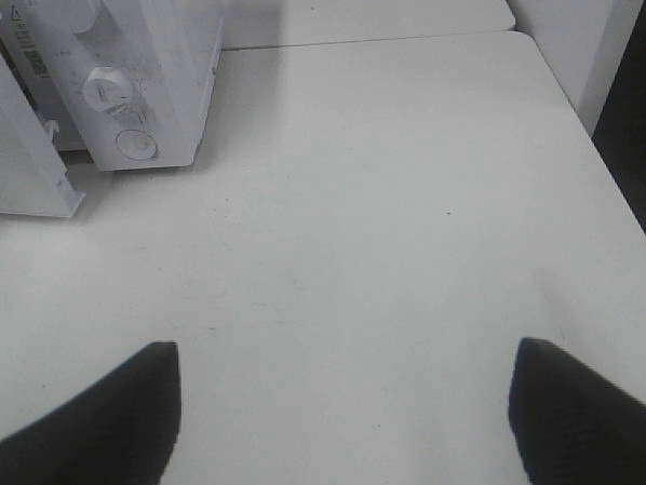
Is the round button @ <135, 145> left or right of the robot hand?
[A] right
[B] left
[B]
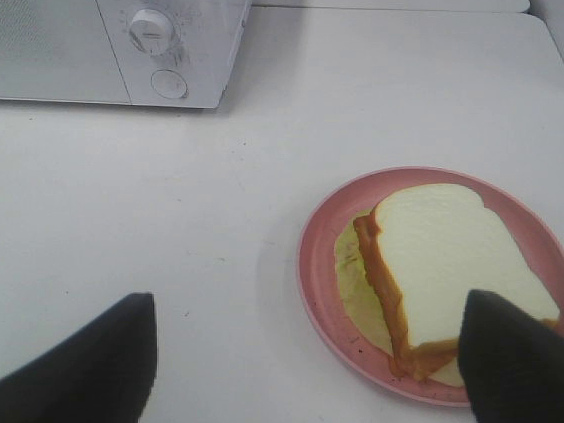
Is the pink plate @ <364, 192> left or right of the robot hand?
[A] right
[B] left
[A]
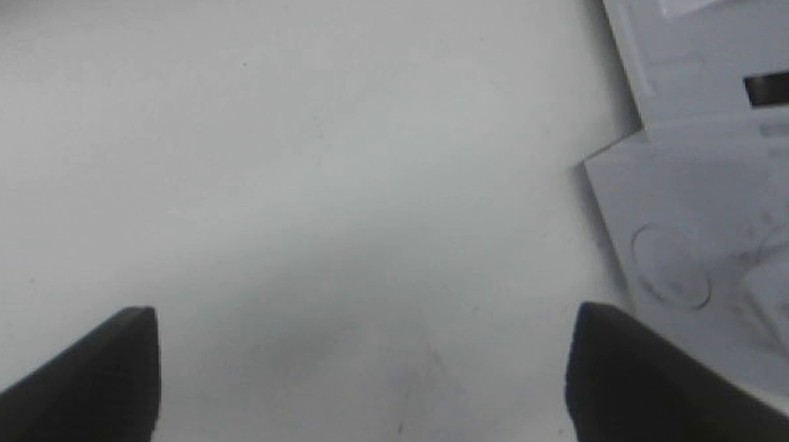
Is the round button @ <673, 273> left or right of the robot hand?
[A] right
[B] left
[A]
